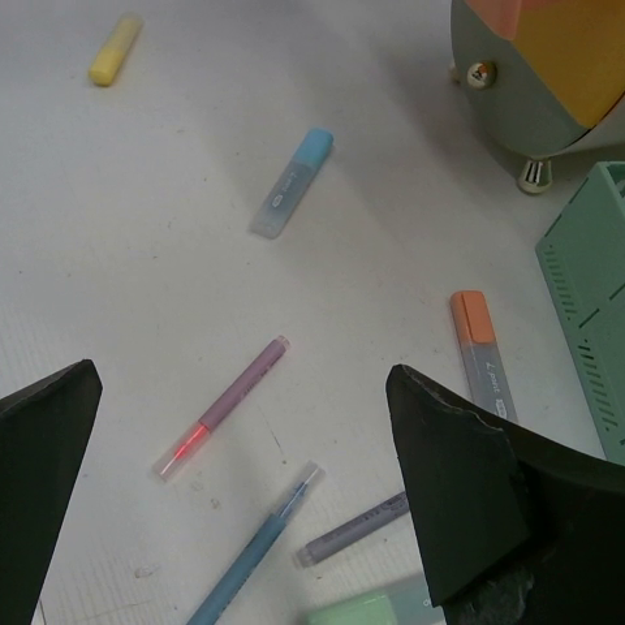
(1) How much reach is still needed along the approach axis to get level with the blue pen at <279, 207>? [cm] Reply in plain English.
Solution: Moving straight along its axis, the tool tip reaches the level of the blue pen at <279, 207> after 24.7 cm.
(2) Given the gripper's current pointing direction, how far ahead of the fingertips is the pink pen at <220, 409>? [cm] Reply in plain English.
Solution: Along the tool axis, the pink pen at <220, 409> sits beyond the tool tip by 7.9 cm.
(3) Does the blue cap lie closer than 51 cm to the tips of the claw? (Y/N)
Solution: Y
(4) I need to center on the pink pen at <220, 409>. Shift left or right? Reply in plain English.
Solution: In this image, the pink pen at <220, 409> sits on the gripper's left.
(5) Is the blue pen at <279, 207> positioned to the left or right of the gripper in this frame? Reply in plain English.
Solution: To reach the blue pen at <279, 207>, the hand has to go right.
